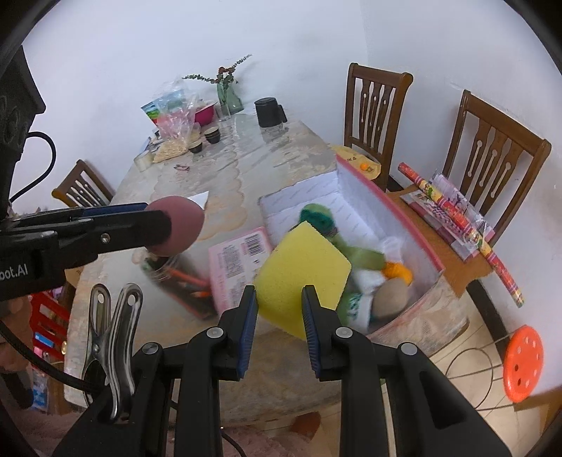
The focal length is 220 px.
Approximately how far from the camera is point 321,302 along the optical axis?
0.129m

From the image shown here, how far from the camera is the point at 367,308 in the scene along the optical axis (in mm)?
219

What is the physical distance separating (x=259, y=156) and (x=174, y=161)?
1.249ft

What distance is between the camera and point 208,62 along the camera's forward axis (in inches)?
34.24

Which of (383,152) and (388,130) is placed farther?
(383,152)

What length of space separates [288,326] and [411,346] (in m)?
0.077

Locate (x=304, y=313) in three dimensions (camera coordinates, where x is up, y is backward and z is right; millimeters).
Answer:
(-39, -104, 12)

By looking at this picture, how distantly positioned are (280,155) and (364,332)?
50.2 centimetres

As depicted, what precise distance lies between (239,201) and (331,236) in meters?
0.259

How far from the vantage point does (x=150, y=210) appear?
96mm

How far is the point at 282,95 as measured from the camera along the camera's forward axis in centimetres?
113.0

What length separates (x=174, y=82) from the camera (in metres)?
0.639

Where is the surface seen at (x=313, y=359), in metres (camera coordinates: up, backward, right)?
(-0.049, -0.074, 0.013)

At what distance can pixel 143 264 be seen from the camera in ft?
0.717

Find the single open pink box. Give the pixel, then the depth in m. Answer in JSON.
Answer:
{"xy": [356, 202], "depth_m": 0.371}

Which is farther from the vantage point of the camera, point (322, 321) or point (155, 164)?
point (155, 164)

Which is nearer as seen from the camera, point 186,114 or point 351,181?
point 351,181

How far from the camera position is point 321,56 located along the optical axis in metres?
0.974
